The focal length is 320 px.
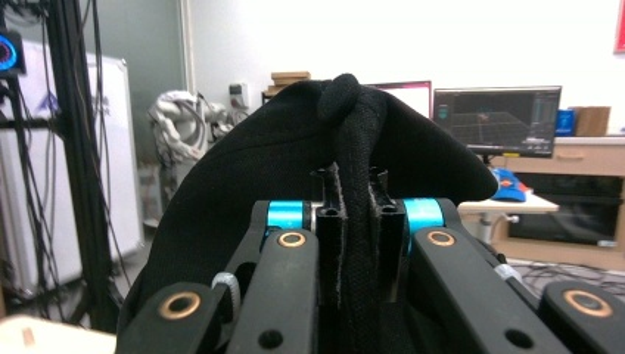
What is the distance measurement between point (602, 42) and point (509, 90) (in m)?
1.447

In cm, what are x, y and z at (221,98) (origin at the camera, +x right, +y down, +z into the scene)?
(-95.5, -82.3, 336.5)

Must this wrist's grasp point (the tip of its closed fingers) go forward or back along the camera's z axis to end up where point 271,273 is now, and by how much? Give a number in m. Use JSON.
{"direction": "back", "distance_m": 0.052}

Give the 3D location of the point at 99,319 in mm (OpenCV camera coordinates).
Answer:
(-883, 592, 1316)

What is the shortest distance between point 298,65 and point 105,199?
2181mm

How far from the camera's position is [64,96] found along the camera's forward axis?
115.9 cm

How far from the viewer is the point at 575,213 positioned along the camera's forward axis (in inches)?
81.95

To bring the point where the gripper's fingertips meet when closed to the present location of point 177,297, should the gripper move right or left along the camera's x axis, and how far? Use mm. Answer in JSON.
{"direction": "left", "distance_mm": 32}

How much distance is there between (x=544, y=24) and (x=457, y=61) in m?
0.614

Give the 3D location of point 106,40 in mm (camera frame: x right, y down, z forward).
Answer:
(-1577, -1041, 2434)

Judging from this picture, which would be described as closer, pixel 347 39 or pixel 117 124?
pixel 117 124

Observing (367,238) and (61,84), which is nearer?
(367,238)

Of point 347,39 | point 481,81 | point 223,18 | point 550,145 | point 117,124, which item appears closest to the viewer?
point 550,145

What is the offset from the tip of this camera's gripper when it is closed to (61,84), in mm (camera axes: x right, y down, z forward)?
(-920, -338, 1039)

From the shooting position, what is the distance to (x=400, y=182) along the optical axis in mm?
144

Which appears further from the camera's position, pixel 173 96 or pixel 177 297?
pixel 173 96

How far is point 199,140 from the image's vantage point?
278.1 centimetres

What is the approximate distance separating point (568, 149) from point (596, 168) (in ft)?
0.625

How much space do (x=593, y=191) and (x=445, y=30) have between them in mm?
1544

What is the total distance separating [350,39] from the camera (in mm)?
2811

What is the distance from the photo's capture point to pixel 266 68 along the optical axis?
10.283ft

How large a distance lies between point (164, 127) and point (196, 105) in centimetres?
38.3

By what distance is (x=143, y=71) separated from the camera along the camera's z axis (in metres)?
2.792

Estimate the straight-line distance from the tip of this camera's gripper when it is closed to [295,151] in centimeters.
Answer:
3.0

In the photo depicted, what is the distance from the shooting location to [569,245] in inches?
83.26

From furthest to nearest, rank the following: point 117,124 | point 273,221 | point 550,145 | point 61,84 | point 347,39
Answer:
point 347,39 > point 117,124 > point 550,145 > point 61,84 > point 273,221

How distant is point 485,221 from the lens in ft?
5.394
